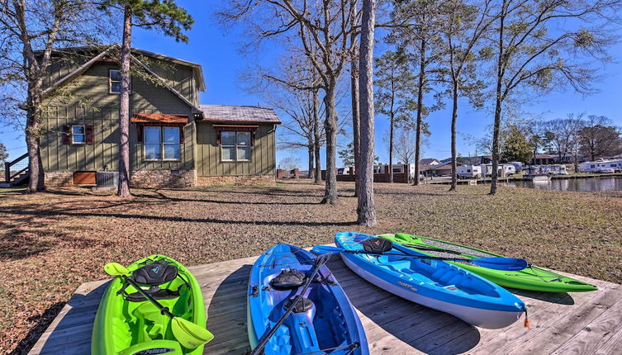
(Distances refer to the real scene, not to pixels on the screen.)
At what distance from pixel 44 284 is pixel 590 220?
1202 centimetres

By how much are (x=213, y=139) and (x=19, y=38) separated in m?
7.97

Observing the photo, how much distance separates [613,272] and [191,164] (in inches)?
597

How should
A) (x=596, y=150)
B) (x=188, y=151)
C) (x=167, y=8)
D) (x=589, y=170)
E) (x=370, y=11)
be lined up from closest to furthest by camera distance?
(x=370, y=11) → (x=167, y=8) → (x=188, y=151) → (x=589, y=170) → (x=596, y=150)

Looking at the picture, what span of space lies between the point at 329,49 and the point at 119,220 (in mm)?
8095

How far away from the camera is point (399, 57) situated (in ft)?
57.9

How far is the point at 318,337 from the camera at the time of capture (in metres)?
2.40

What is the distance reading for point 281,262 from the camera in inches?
142

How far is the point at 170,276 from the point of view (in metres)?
3.10

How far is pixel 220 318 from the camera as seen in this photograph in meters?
2.85

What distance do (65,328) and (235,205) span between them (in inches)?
288

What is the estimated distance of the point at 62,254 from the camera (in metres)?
5.01

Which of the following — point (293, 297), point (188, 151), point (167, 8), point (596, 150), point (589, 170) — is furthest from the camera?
point (596, 150)

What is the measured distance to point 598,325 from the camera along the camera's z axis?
8.53 ft

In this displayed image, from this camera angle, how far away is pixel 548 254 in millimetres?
5164

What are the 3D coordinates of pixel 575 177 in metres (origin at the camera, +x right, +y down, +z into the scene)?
(38.61, 0.06, 40.66)

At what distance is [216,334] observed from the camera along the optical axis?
2.58m

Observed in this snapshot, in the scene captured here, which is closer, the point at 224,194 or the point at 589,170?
the point at 224,194

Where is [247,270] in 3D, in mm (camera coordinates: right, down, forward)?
(-932, 1362, 4078)

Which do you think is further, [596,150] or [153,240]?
[596,150]

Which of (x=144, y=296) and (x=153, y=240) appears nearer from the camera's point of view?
(x=144, y=296)

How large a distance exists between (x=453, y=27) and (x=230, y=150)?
12.3 metres

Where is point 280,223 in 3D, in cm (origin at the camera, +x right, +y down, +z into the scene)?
(-85, 127, 772)
